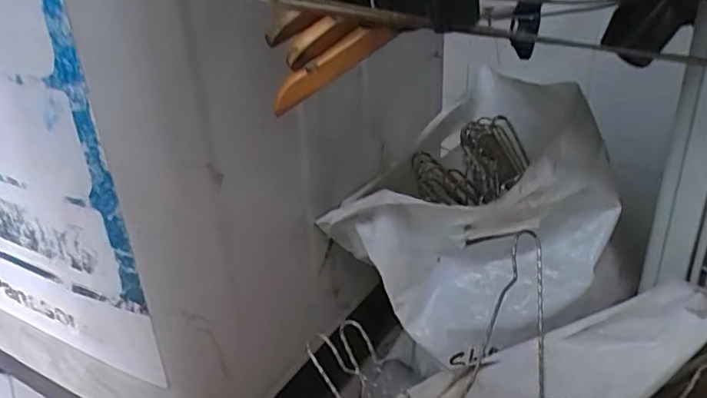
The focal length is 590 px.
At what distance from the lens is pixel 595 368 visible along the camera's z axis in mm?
481

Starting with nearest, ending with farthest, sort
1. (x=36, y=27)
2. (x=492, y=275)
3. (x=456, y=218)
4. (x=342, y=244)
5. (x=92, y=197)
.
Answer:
1. (x=36, y=27)
2. (x=92, y=197)
3. (x=456, y=218)
4. (x=492, y=275)
5. (x=342, y=244)

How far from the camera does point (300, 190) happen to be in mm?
634

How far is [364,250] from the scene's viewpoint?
635mm

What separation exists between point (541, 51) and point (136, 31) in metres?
0.388

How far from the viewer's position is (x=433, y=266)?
2.013ft

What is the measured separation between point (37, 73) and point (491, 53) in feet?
1.638

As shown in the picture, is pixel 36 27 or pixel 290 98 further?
pixel 290 98

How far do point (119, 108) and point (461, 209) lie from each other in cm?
30.3

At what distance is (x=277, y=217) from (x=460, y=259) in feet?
0.644

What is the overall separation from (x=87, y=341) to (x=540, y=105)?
57.3cm

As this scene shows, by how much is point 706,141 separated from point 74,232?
1.914 feet

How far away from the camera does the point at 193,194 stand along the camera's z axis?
20.29 inches

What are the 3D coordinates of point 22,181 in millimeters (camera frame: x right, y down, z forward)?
(-302, -16, 541)

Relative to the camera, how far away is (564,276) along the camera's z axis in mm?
608

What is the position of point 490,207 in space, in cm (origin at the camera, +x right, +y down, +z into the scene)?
(11.9, 0.8, 51.5)

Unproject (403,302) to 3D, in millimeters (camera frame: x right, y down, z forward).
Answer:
(52, 107, 615)

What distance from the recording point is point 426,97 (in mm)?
813

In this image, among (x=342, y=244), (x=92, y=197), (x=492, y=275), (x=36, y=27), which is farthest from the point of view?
(x=342, y=244)

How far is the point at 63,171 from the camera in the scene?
1.627 ft

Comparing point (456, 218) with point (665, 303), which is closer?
point (665, 303)

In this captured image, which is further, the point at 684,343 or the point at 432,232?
the point at 432,232

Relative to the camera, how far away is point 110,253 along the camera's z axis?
1.701 ft
